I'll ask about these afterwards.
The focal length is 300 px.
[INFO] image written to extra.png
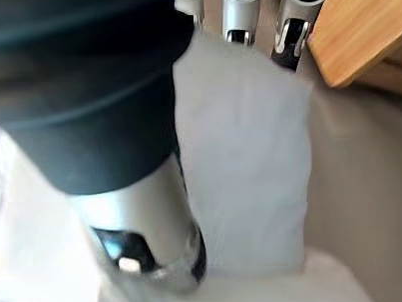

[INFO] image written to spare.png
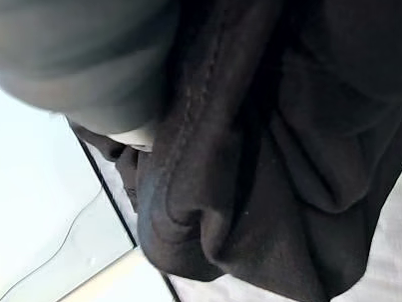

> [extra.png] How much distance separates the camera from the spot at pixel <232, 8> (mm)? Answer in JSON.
{"result_mm": 139}
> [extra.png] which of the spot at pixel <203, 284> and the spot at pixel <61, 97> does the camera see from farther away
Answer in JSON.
{"result": "spot at pixel <203, 284>"}
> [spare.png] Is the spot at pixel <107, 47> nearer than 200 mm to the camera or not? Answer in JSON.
{"result": true}
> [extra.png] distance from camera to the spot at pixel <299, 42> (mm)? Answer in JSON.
{"result_mm": 144}
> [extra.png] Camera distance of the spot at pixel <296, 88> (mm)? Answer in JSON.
{"result_mm": 130}
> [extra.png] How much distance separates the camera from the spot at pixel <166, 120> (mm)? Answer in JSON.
{"result_mm": 67}
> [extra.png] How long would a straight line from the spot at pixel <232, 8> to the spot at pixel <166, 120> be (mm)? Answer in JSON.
{"result_mm": 97}
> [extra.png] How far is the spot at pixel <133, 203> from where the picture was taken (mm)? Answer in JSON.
{"result_mm": 71}
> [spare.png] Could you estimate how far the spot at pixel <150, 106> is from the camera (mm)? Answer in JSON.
{"result_mm": 82}
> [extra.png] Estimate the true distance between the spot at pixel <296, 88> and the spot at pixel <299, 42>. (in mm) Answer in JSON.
{"result_mm": 30}
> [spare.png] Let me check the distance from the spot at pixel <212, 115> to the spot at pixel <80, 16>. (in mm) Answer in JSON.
{"result_mm": 35}
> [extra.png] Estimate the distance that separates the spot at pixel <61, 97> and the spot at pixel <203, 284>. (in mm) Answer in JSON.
{"result_mm": 85}
